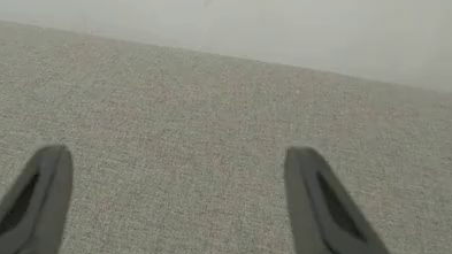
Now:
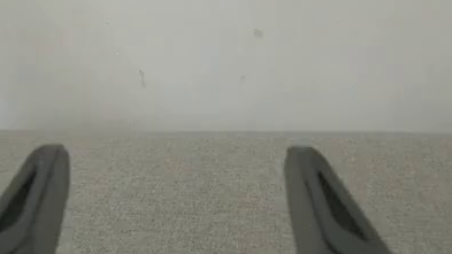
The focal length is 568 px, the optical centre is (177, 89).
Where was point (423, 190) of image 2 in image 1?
[353, 126]
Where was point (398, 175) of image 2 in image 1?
[334, 110]
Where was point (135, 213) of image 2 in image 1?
[95, 110]
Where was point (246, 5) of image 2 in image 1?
out of view
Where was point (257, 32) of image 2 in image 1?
out of view
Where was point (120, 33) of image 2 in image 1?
out of view
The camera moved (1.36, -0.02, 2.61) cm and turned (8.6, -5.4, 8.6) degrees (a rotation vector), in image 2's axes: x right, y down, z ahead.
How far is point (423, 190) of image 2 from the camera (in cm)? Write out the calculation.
Same point in image 1: (353, 126)
Lens distortion: small
With the camera's turn undone = (353, 126) rotated by (-8.6, 5.4, -8.6) degrees = (428, 183)
Shift in y = 183 − 190 = -7 px, too small to triangulate
Depth by eye ≈ 35.2 cm
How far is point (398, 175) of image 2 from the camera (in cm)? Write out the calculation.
Same point in image 1: (334, 110)
Lens distortion: small
With the camera's turn undone = (334, 110) rotated by (-8.6, 5.4, -8.6) degrees = (404, 169)
Shift in x = 404 − 398 = 6 px, too small to triangulate
Depth by eye ≈ 37.0 cm
